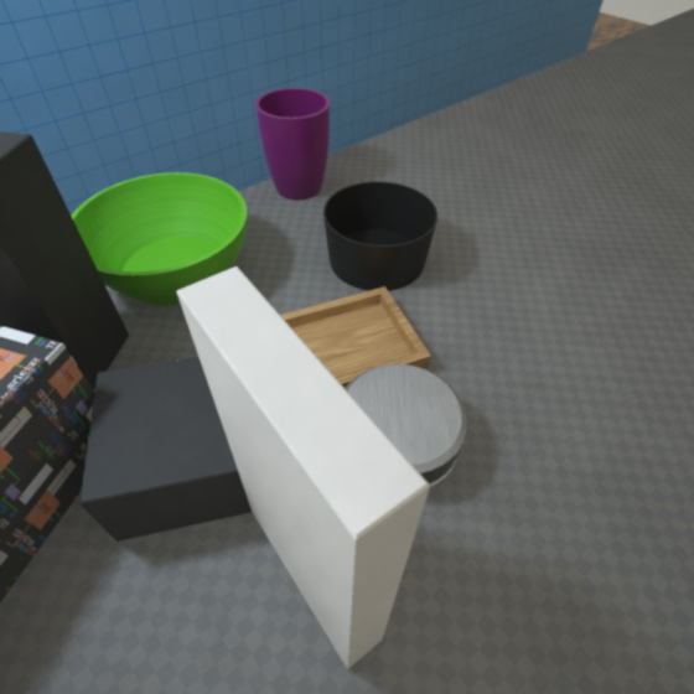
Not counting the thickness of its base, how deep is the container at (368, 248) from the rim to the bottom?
about 2.0 in
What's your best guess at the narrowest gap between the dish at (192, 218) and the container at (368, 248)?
about 2.6 in
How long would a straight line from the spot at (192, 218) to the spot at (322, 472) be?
about 16.4 in
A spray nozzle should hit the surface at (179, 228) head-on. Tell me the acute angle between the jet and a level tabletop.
about 35 degrees
